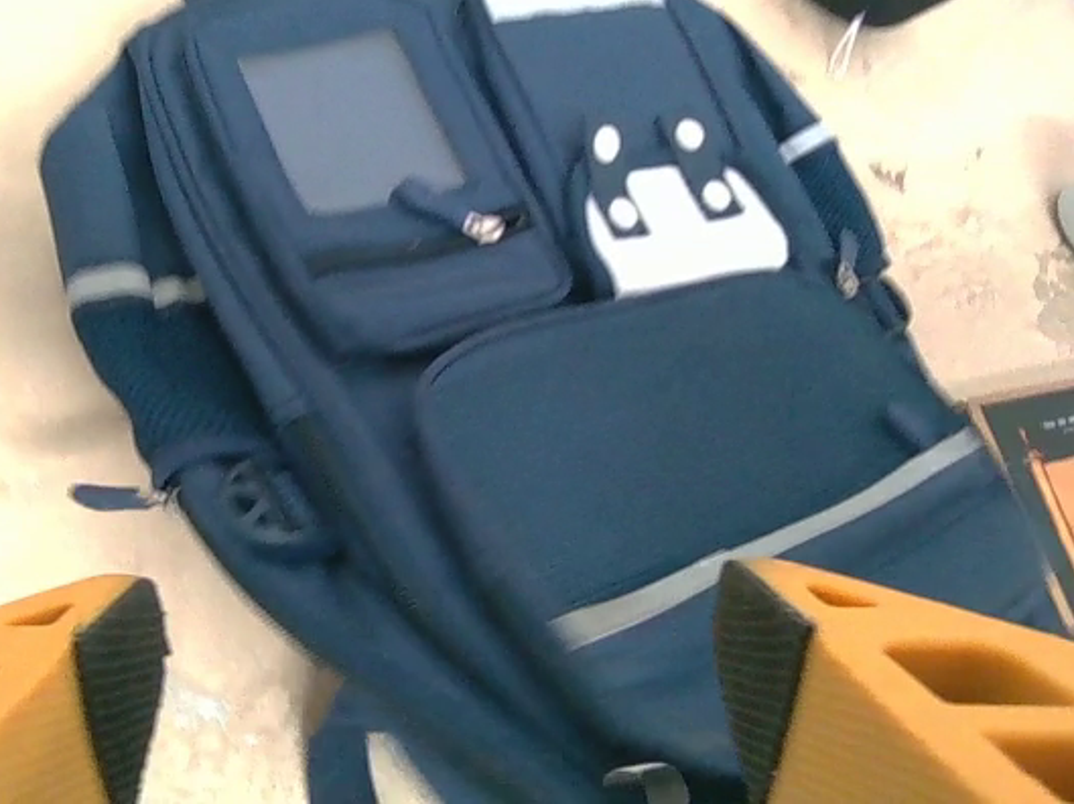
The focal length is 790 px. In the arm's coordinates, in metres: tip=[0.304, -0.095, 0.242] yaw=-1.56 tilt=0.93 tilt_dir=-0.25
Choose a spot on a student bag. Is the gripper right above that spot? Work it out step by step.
Student bag: at (656, 439)
Where the gripper would land: (228, 648)
Gap right in the picture ≈ 0.137 m
Gap up in the picture ≈ 0.072 m
Picture right, in the arm's axes = (cos(yaw), sin(yaw)) = (cos(-1.56), sin(-1.56)) = (0.011, -1.000)
Picture up, in the arm's axes = (-sin(yaw), cos(yaw)) = (1.000, 0.011)
Move = gap right × picture right + gap up × picture up = 0.137 × (0.011, -1.000) + 0.072 × (1.000, 0.011) = (0.074, -0.136) m
New position = tip + move = (0.304, -0.095) + (0.074, -0.136) = (0.378, -0.231) m
Length of the move = √(0.074² + (-0.136)²) = 0.155 m
Lined up (within 0.02 m)? 0.155 ≥ 0.02, so no
